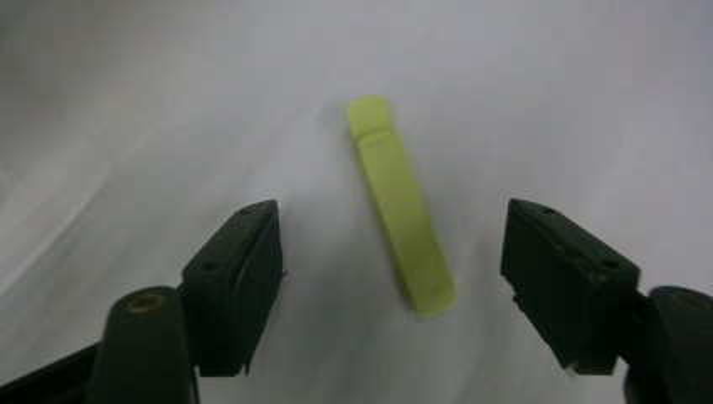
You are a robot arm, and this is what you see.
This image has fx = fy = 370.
**Question:** camera to the spot at pixel [303, 174] distance pls
Answer in a sentence.
**Answer:** The spot at pixel [303, 174] has a depth from the camera of 117 millimeters.

**Question:** Find the difference in distance from the camera, the spot at pixel [582, 130] versus the spot at pixel [145, 150]. Answer in a sentence.
**Answer:** How much farther the spot at pixel [582, 130] is than the spot at pixel [145, 150] from the camera: 23 millimeters.

**Question:** I'd like to know the distance between the spot at pixel [582, 130] and the spot at pixel [443, 371]. Answer in a sentence.
**Answer:** The spot at pixel [443, 371] lies at a distance from the spot at pixel [582, 130] of about 99 millimeters.

